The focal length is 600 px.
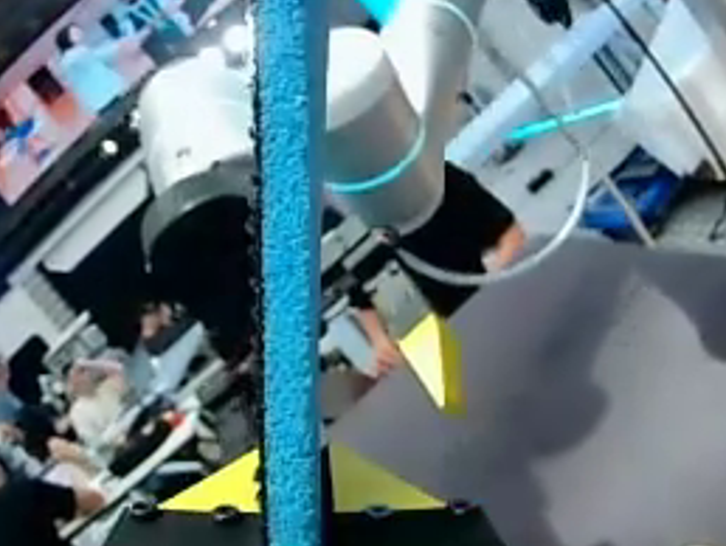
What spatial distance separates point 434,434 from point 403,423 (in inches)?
3.80

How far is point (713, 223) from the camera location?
1.970 meters

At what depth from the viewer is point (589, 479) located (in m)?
0.488

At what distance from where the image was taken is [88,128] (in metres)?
5.338

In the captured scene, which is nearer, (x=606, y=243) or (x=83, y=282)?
(x=606, y=243)

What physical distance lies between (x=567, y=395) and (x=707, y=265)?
0.213 meters

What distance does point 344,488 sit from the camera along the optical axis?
0.096 meters

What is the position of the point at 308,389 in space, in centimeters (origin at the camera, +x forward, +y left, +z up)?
(6.7, 0.6, -1.3)

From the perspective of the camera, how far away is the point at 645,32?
2328 mm

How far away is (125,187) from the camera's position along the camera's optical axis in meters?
5.622

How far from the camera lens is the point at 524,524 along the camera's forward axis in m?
0.501

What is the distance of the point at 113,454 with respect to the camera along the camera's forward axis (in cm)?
210.6

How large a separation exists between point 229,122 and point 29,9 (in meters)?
6.054

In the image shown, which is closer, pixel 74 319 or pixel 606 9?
pixel 606 9

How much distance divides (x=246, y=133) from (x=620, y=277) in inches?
21.69

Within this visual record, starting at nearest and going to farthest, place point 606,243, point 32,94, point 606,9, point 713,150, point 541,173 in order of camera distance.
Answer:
point 606,243, point 713,150, point 606,9, point 541,173, point 32,94

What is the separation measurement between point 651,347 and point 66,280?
5.960 m

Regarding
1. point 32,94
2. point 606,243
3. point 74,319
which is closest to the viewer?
point 606,243

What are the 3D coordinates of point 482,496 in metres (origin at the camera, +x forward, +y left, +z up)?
(0.582, -0.127, -0.233)

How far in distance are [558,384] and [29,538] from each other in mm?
1782

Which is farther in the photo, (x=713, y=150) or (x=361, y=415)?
(x=713, y=150)

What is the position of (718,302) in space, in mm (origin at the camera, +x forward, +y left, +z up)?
(527, -361, -37)

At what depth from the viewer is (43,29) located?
4.980 m
